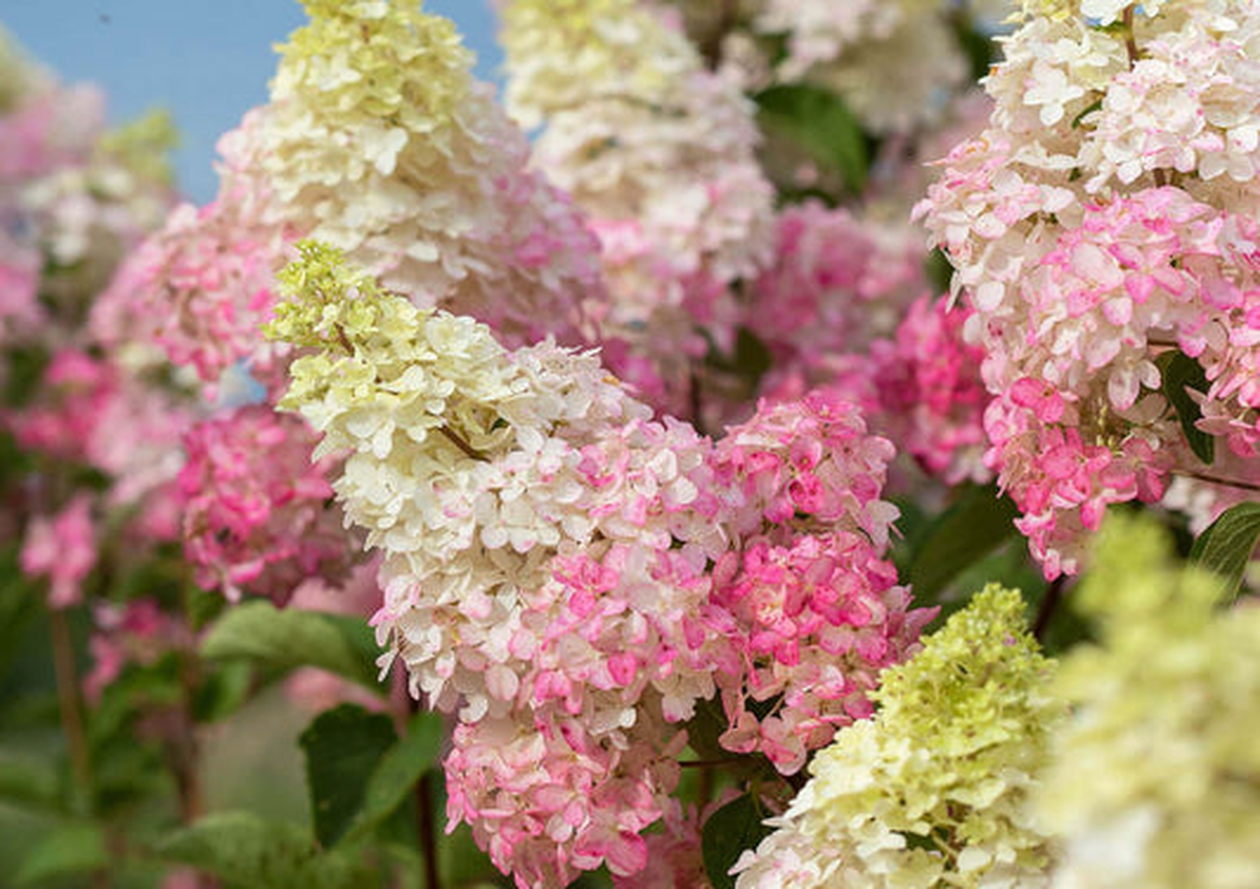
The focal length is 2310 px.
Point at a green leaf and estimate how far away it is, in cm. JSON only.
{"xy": [296, 641], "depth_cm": 116.6}
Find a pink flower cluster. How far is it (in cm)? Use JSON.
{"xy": [804, 578], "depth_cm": 84.5}
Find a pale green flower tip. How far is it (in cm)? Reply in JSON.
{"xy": [965, 646], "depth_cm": 77.0}
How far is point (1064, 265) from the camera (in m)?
0.856
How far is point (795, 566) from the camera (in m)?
0.847
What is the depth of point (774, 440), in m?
0.882
